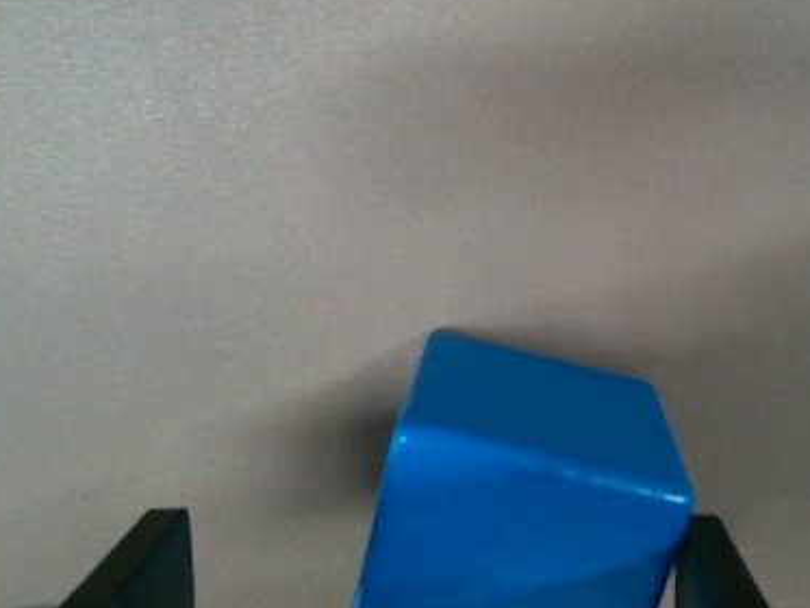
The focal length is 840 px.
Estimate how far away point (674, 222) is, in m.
0.174
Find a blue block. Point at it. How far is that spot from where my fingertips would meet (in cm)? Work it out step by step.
Where the fingertips would meet: pixel (443, 537), depth ≈ 16.4 cm
Blue block: pixel (533, 509), depth ≈ 13.5 cm
Forward = object depth − fingertip depth = 13.5 − 16.4 = -2.9 cm
Right of the fingertips ≈ 1.6 cm
Down from the fingertips ≈ -1.5 cm
Distance = √(forward² + right² + down²) = √((-2.9)² + 1.6² + (-1.5)²) = 3.6 cm
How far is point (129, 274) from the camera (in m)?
0.179
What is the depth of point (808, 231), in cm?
17.4
